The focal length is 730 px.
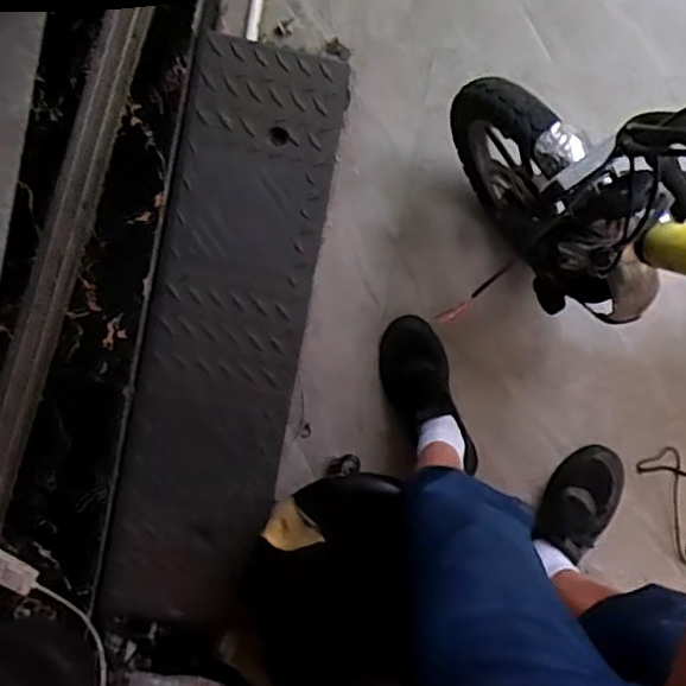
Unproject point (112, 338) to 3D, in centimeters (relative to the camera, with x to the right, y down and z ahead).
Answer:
(-38.7, -0.7, 123.2)

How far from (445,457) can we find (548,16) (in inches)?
29.21

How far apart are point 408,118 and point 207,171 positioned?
1.149 ft

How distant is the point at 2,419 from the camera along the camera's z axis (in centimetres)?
125.6

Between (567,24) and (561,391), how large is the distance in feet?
1.97

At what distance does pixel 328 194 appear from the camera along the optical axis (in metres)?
1.26

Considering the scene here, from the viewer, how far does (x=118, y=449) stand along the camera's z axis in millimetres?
1231

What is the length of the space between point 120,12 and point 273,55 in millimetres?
262

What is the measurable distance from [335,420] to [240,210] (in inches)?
15.46

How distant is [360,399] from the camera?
1.25 metres

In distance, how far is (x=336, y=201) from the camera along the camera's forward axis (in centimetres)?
125.0

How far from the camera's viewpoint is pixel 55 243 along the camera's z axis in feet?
4.09

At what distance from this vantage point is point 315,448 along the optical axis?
4.138 ft

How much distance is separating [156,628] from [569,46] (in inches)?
47.15

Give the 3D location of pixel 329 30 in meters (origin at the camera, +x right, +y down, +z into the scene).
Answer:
(-0.023, -0.535, 1.256)

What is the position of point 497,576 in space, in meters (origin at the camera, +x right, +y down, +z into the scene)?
(0.130, 0.196, 0.616)

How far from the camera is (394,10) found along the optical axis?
1.25 m

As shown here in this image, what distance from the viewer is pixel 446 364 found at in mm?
1205
